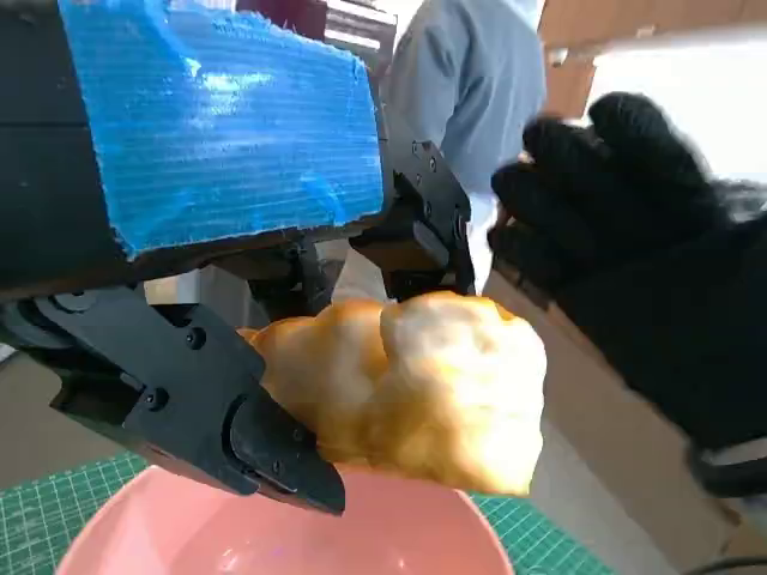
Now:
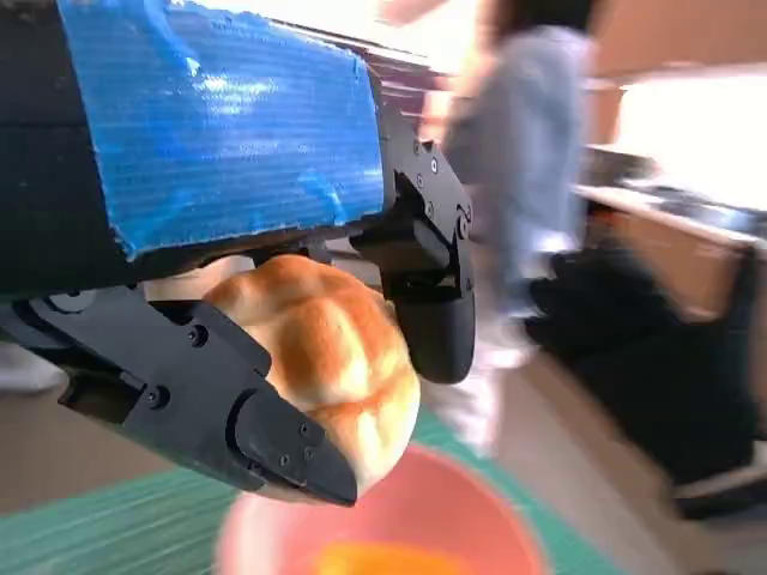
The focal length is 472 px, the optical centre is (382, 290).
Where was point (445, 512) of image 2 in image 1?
[407, 519]
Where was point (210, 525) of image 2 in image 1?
hidden
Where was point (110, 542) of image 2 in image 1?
out of view
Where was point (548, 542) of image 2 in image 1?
[535, 542]
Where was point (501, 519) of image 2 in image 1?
[478, 526]
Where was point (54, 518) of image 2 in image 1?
out of view
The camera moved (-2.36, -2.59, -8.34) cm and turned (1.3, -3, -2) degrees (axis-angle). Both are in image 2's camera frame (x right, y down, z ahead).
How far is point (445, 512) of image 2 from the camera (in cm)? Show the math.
In image 1: (407, 519)
Lens distortion: small
Without the rotation = (407, 519) rotated by (-1.3, 3, 2) degrees = (424, 534)
Shift in y = 534 - 512 = 22 px
Pixels from centre = 534 - 290 = 244 px
Depth = (focal length · move down - pixels from centre · move ahead) / shift = (472 · (-2.59) - 244 · (-8.34)) / 22 = (-1222.48 - (-2034.96)) / 22 = 812.48 / 22 = 36.9 cm
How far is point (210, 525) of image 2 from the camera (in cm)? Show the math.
In image 1: hidden, so can't triangulate
Depth ≈ 38.5 cm
